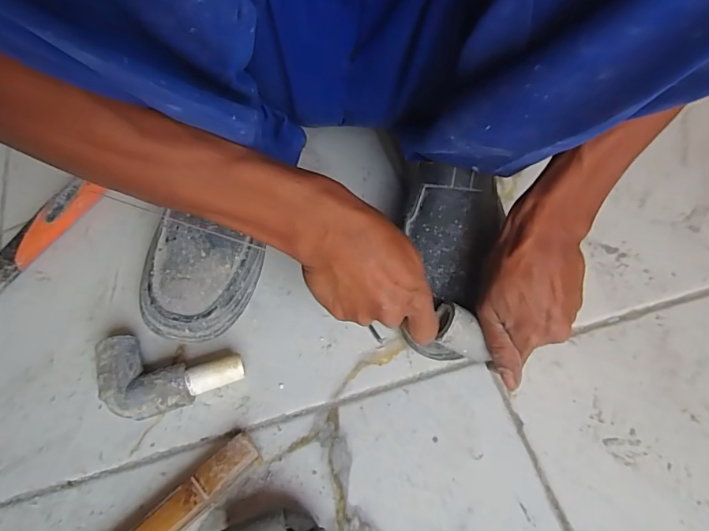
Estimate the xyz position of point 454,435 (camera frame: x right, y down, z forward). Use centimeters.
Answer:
(7.7, 13.3, 35.6)

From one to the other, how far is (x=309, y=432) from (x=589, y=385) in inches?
9.22

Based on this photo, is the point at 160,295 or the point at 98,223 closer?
the point at 160,295

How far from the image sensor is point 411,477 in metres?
0.340

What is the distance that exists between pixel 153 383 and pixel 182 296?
70mm

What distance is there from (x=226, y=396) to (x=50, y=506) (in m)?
0.144

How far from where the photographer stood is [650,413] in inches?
14.50

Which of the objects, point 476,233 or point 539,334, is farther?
point 476,233

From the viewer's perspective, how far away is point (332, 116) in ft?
1.292

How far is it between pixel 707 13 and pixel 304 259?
219 mm

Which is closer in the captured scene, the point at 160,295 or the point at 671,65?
the point at 671,65

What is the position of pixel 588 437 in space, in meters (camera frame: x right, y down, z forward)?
(0.181, 0.134, 0.358)

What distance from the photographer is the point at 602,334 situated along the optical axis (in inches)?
16.06

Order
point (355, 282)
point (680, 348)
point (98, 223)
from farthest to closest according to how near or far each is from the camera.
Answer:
point (98, 223) → point (680, 348) → point (355, 282)

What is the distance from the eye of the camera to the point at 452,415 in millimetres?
363

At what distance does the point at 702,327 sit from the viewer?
412 mm

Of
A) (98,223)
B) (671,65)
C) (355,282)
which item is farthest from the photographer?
(98,223)

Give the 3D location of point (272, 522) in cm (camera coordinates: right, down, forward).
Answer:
(-5.4, 16.9, 29.5)

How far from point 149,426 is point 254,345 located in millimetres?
102

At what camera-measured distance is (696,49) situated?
15.2 centimetres

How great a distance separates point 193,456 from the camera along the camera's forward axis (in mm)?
343

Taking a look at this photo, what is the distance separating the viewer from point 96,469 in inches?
13.27

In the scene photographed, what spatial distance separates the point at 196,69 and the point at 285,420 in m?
0.260
